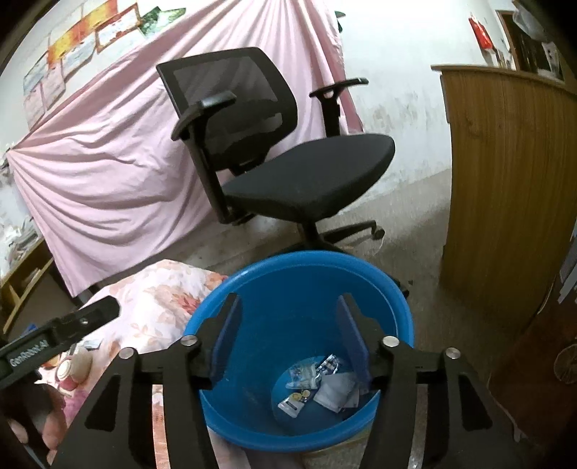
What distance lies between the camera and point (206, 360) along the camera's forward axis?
68 millimetres

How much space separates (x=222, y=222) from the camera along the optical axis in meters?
0.561

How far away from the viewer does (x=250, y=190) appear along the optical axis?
486mm

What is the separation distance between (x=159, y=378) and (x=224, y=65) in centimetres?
88.2

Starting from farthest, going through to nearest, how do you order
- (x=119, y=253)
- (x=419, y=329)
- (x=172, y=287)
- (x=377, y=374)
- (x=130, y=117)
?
(x=119, y=253), (x=130, y=117), (x=419, y=329), (x=172, y=287), (x=377, y=374)

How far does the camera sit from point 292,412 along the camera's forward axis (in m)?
0.332

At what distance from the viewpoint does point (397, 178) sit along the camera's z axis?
1.276m

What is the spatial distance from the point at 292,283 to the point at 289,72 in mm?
971

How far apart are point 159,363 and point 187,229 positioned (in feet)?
3.468

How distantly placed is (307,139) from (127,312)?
40.33 inches

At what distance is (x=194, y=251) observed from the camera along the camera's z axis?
46.08 inches

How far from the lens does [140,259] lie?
3.250ft

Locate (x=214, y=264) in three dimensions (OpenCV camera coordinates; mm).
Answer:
(-417, 137, 1233)

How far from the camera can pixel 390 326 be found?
0.687ft

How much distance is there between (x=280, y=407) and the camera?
34.6cm

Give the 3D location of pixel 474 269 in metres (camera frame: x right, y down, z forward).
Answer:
(0.562, 0.087, 0.481)

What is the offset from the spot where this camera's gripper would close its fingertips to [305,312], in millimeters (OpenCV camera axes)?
(32, 89, 241)

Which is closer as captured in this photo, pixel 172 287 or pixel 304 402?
pixel 172 287

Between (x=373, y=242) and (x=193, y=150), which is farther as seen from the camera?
(x=373, y=242)

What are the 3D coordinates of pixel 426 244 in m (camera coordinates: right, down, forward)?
(0.645, 0.019, 0.876)

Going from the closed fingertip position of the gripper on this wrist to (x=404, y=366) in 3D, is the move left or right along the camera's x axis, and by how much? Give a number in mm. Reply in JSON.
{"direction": "right", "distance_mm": 39}

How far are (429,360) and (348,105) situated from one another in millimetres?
1063

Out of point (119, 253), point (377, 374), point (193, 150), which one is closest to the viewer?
point (377, 374)

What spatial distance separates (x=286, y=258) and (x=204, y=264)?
100.9 centimetres

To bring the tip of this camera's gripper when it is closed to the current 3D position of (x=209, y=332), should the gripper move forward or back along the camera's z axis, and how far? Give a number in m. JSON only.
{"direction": "back", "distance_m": 0.046}

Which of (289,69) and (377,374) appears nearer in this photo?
(377,374)

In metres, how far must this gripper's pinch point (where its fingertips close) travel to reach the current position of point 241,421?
0.174
